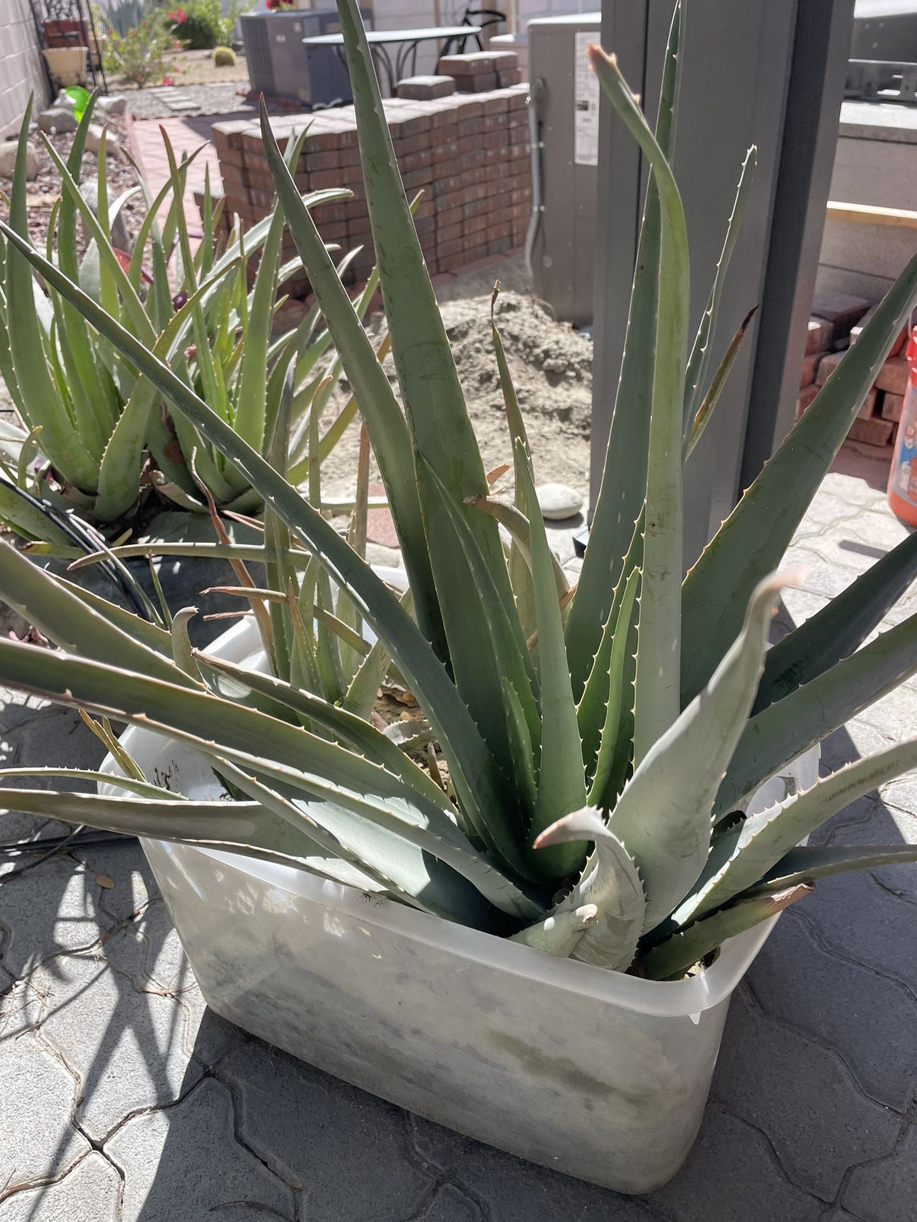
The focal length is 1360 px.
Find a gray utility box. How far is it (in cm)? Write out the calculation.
Position in the image: (565, 161)
Edges: (563, 17), (565, 321)
Apparent size = √((565 − 563)² + (321 − 17)²) = 304 px
Actual size ≈ 90.8 cm
Distance = focal length × actual size ÷ apparent size = 1360 × 90.8 ÷ 304 = 406.2 cm
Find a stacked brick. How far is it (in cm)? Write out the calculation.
Position in the image: (429, 163)
Edges: (224, 175), (530, 175)
Apparent size = 530 − 224 = 306 px
Actual size ≈ 102.0 cm
Distance = focal length × actual size ÷ apparent size = 1360 × 102.0 ÷ 306 = 453.3 cm
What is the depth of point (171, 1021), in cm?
220.3
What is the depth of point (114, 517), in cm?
250.2
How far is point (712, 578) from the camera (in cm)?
187.4
